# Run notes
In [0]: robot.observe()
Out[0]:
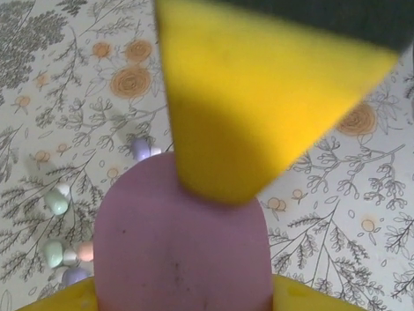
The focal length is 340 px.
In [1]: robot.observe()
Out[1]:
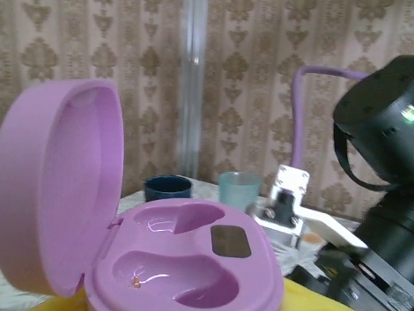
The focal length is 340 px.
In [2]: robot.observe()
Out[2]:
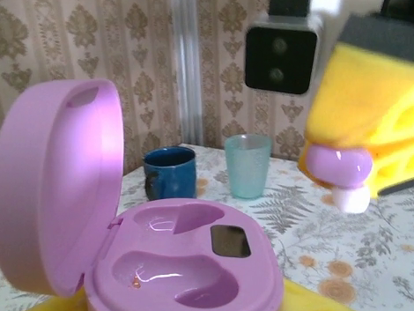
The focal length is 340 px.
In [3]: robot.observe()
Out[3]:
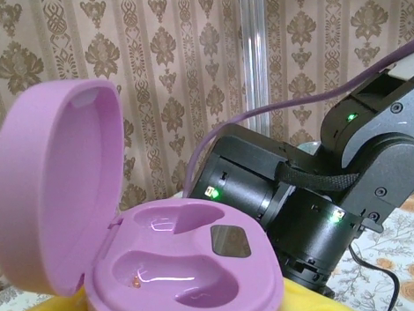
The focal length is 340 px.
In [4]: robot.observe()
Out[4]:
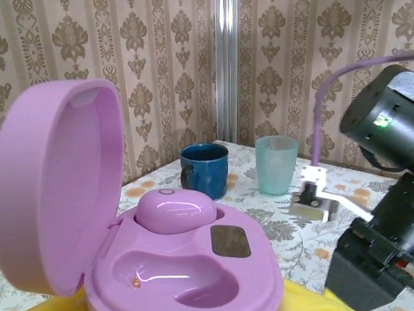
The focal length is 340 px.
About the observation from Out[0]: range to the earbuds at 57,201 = 257 mm
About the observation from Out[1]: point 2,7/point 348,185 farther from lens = Point 348,185
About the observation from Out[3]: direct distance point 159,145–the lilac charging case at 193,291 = 635 mm
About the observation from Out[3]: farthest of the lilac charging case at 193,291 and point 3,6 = Point 3,6
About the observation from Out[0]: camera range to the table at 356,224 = 259 mm
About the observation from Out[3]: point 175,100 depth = 715 mm
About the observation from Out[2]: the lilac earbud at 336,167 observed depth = 118 mm
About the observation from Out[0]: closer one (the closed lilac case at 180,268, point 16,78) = The closed lilac case at 180,268
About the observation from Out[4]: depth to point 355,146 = 790 mm
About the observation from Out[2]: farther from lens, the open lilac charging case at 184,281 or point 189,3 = Point 189,3
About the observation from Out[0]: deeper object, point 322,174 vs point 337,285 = Point 322,174
